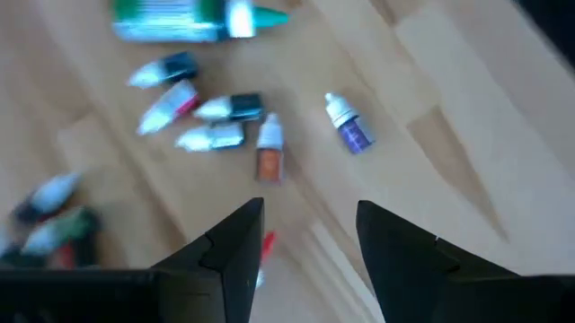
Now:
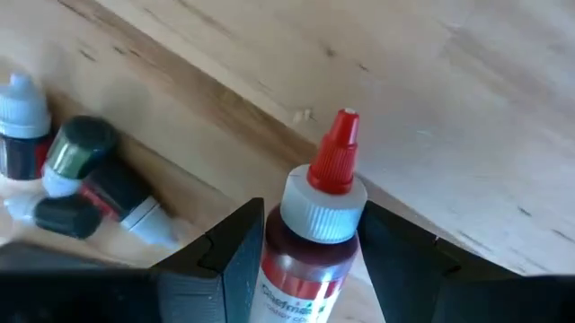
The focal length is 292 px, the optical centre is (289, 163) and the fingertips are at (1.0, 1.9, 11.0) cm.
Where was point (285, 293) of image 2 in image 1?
out of view
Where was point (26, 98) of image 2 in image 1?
[69, 182]
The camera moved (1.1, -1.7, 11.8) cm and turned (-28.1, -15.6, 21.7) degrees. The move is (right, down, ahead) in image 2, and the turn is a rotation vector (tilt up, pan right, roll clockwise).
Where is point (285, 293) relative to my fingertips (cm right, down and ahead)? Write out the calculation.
Same point in image 1: out of view, so can't triangulate
Estimated depth ≈ 9.5 cm
Right of the camera = (x - centre x) × depth / focal length = (285 - 289) × 9.5 / 292 = -0.1 cm
Down from the camera = (y - centre y) × depth / focal length = (293 - 163) × 9.5 / 292 = 4.2 cm
Offset = (right, down, depth) - fingertips = (-0.1, 4.2, 9.5) - (1.0, 1.9, 11.0) = (-1.1, 2.3, -1.5) cm
Is that point where the fingertips would close? maybe
